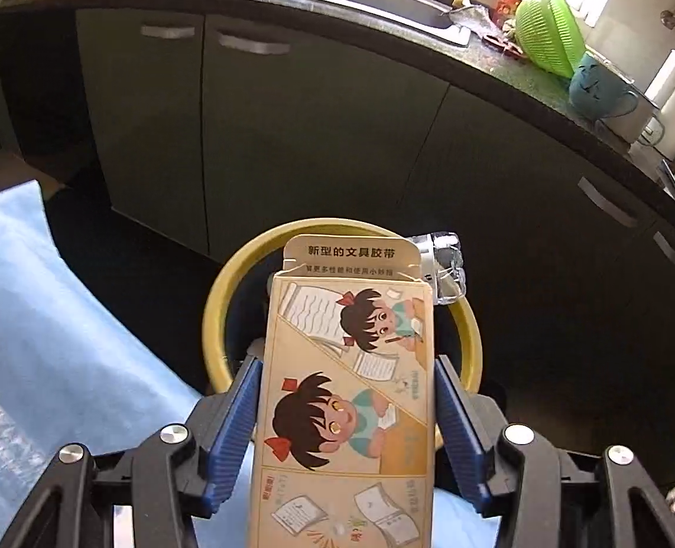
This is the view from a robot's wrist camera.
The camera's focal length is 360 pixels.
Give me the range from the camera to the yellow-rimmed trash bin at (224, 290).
27.5 cm
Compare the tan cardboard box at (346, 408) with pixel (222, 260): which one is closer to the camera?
the tan cardboard box at (346, 408)
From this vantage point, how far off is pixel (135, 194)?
89.9 cm
